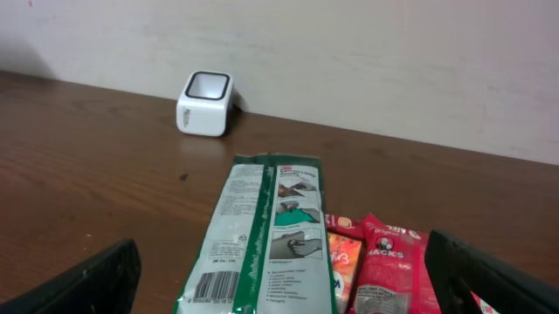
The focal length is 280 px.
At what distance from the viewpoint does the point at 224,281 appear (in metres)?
0.250

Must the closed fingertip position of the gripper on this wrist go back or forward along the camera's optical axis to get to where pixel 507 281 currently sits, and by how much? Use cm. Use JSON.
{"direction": "back", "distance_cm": 3.4}

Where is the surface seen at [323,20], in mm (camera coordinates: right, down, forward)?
(87, -251, 524)

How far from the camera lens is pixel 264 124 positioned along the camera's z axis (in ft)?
1.930

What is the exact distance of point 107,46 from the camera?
0.632 meters

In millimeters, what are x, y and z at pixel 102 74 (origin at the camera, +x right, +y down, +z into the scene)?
(-415, -194, 670)

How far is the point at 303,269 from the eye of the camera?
25.3 centimetres

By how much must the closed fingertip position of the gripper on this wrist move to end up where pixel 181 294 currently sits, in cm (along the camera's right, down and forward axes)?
(-8.3, 8.6, 15.1)

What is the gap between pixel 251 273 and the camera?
0.255m

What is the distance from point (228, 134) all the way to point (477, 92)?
0.479 metres

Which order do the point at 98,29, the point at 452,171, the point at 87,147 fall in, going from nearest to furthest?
1. the point at 87,147
2. the point at 452,171
3. the point at 98,29

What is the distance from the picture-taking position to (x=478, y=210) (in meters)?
0.410

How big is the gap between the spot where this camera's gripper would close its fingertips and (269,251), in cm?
19.1

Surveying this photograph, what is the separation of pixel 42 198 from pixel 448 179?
1.939 ft

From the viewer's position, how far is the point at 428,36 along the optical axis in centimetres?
50.4

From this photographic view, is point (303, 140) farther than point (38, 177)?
Yes

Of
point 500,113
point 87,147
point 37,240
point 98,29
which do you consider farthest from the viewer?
point 98,29

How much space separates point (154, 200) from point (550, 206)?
588mm

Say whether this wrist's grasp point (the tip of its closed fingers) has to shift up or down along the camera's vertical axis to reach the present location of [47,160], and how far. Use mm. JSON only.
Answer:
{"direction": "up", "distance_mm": 27}

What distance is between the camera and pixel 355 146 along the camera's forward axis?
0.543m

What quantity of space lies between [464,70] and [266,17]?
15.01 inches

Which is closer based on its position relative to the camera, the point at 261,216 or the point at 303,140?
the point at 261,216

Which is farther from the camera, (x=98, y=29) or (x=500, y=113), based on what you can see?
(x=98, y=29)

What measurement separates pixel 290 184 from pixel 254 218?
7.4 cm

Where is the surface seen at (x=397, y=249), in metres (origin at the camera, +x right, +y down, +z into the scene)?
(0.118, 0.092, 0.275)

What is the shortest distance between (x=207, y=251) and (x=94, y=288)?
0.226 metres

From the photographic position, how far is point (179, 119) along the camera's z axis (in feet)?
1.657
